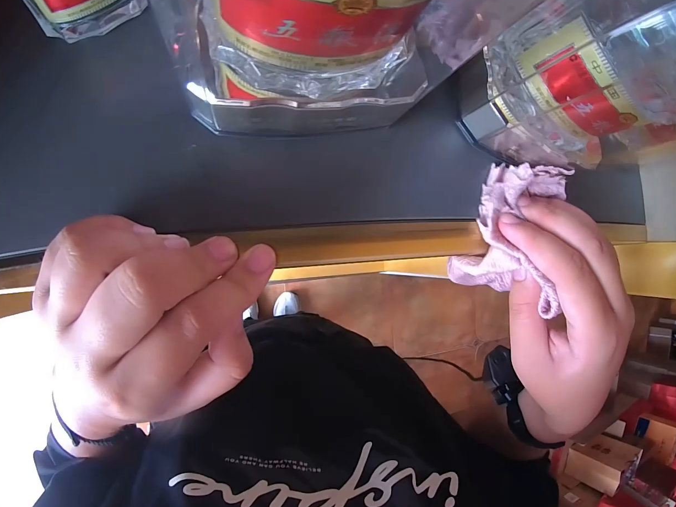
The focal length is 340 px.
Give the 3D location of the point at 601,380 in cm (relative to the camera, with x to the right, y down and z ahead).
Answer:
(15.4, 7.1, 14.3)

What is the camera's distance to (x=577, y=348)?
0.459 ft

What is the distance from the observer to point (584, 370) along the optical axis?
0.457 feet

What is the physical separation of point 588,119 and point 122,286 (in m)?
0.21

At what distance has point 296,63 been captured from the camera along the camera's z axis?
106mm

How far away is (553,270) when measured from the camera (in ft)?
0.48

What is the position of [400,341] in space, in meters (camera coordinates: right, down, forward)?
(0.305, 0.427, 1.598)

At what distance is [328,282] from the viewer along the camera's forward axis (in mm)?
1491

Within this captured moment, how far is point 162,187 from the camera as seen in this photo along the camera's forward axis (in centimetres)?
13.8

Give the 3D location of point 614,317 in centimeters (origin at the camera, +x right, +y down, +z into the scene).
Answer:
(14.5, 3.1, 13.1)

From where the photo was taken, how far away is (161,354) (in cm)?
10.4

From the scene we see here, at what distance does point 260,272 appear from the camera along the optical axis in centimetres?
13.9

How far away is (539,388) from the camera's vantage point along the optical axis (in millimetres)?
173
